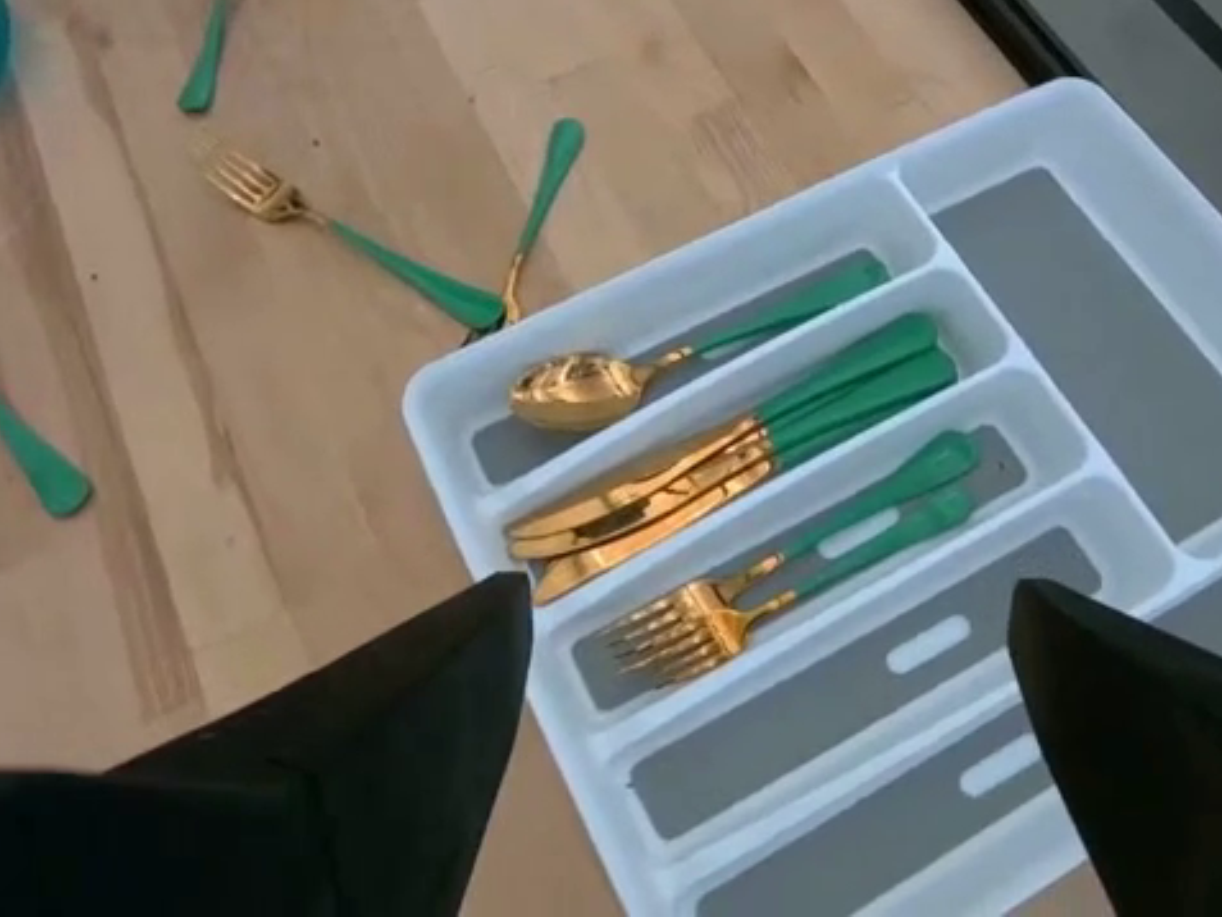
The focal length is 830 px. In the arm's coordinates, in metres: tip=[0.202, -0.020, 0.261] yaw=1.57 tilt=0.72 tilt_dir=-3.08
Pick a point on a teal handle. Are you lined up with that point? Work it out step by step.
Teal handle: pixel (57, 480)
Going straight down, the gripper lands at: (750, 720)
Gap right in the picture ≈ -0.336 m
Gap up in the picture ≈ 0.110 m
Picture right, in the arm's axes = (cos(yaw), sin(yaw)) = (cos(1.57), sin(1.57)) = (0.001, 1.000)
Picture up, in the arm's axes = (-sin(yaw), cos(yaw)) = (-1.000, 0.001)
Move = gap right · picture right + gap up · picture up = -0.336 · (0.001, 1.000) + 0.110 · (-1.000, 0.001) = (-0.110, -0.336) m
Target = tip + move = (0.202, -0.020) + (-0.110, -0.336) = (0.092, -0.356) m
Length of the move = √((-0.110)² + (-0.336)²) = 0.354 m
Lined up (within 0.02 m)? 0.354 ≥ 0.02, so no
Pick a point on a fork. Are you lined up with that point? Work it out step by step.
Fork: pixel (682, 633)
Going straight down, the gripper lands at: (750, 720)
Gap right in the picture ≈ -0.029 m
Gap up in the picture ≈ 0.036 m
Picture right, in the arm's axes = (cos(yaw), sin(yaw)) = (cos(1.57), sin(1.57)) = (0.001, 1.000)
Picture up, in the arm's axes = (-sin(yaw), cos(yaw)) = (-1.000, 0.001)
Move = gap right · picture right + gap up · picture up = -0.029 · (0.001, 1.000) + 0.036 · (-1.000, 0.001) = (-0.036, -0.029) m
Target = tip + move = (0.202, -0.020) + (-0.036, -0.029) = (0.166, -0.049) m
Length of the move = √((-0.036)² + (-0.029)²) = 0.046 m
Lined up (within 0.02 m)? 0.046 ≥ 0.02, so no
